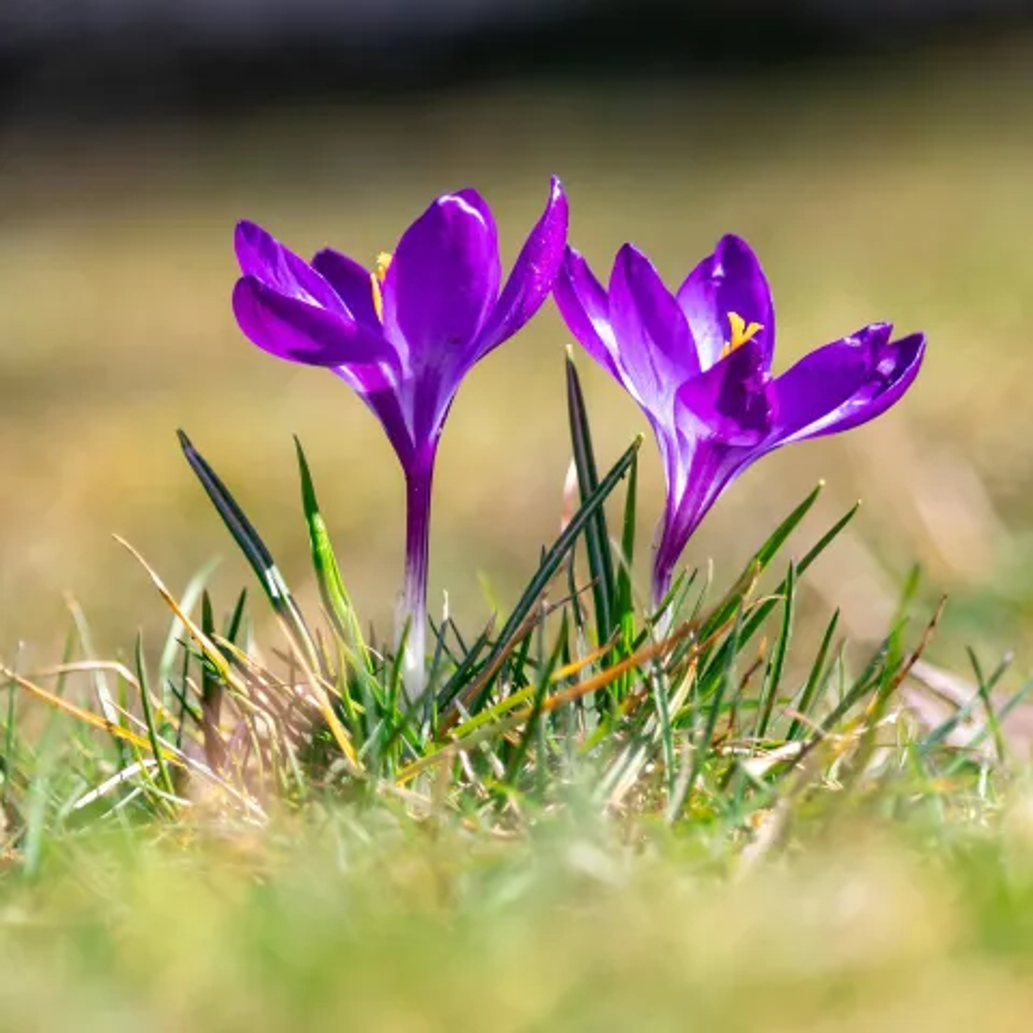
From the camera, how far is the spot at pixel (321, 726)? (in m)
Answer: approx. 0.414 metres
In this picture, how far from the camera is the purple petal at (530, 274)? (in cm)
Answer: approx. 39.0 centimetres
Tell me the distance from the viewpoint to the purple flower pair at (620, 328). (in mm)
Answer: approx. 398 millimetres
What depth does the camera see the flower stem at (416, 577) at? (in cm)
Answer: approx. 41.0 centimetres
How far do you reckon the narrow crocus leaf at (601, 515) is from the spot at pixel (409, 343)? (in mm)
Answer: approx. 52 millimetres
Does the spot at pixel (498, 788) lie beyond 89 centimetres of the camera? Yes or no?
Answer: no
